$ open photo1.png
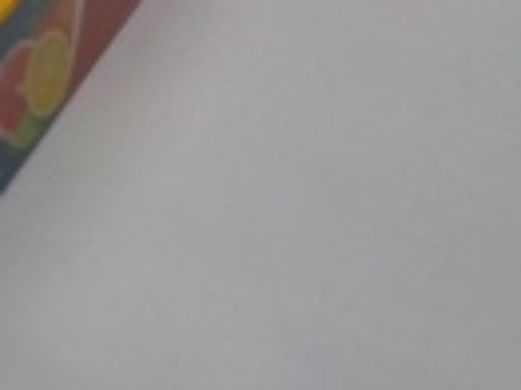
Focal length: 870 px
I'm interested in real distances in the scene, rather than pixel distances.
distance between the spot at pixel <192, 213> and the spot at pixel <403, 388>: 8 centimeters.
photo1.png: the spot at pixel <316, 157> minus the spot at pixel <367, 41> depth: -4 centimeters.
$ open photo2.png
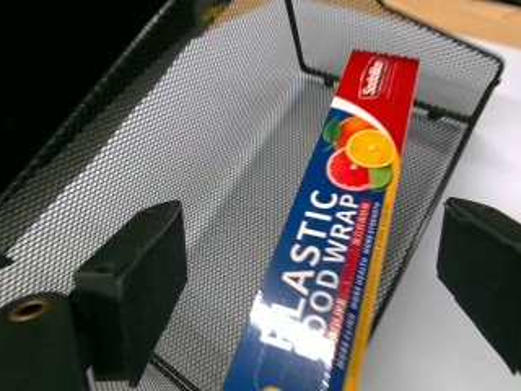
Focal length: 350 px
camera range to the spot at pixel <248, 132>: 35 centimeters.
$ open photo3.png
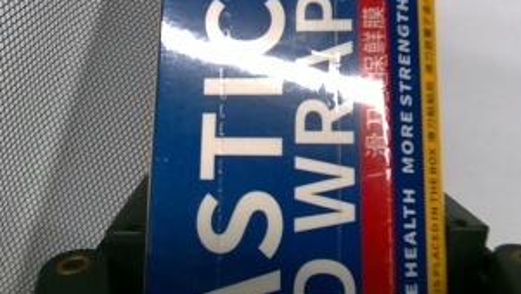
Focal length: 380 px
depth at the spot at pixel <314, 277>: 6 centimeters.
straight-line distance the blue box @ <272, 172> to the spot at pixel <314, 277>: 2 centimeters.
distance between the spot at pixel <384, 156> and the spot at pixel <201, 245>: 4 centimeters.
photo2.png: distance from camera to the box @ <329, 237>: 17 centimeters.
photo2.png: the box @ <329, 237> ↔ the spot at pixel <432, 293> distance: 12 centimeters.
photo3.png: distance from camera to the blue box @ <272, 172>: 7 centimeters.
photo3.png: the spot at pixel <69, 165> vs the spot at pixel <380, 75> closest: The spot at pixel <380, 75>.
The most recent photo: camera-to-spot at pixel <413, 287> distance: 6 centimeters.
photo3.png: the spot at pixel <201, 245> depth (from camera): 7 centimeters.
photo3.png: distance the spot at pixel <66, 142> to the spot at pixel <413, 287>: 23 centimeters.
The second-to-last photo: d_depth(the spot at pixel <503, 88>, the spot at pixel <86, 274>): 23 centimeters.
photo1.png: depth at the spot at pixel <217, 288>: 24 centimeters.
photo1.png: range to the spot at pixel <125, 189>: 27 centimeters.
